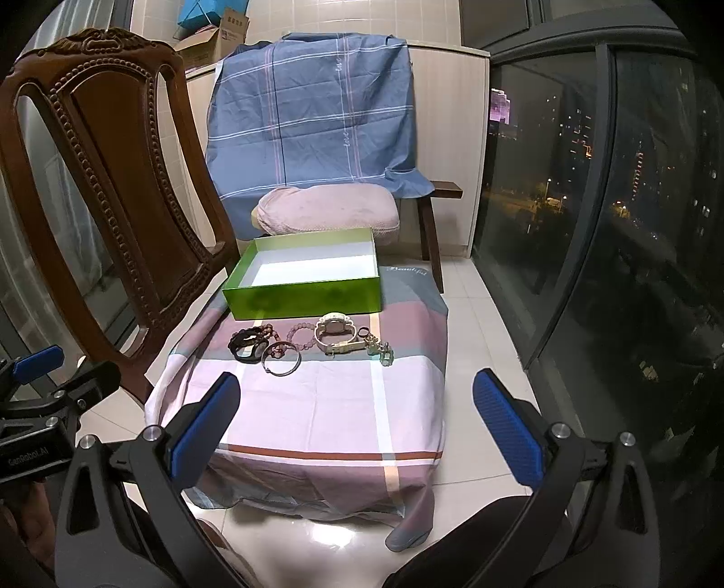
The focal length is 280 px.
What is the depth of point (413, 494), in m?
0.269
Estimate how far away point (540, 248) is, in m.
0.808
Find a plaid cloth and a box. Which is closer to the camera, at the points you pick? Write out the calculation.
Plaid cloth: pixel (343, 438), depth ≈ 30.3 cm
Box: pixel (257, 292), depth ≈ 45.1 cm
Depths: 30.3 < 45.1
Answer: plaid cloth
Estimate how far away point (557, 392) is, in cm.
65.7
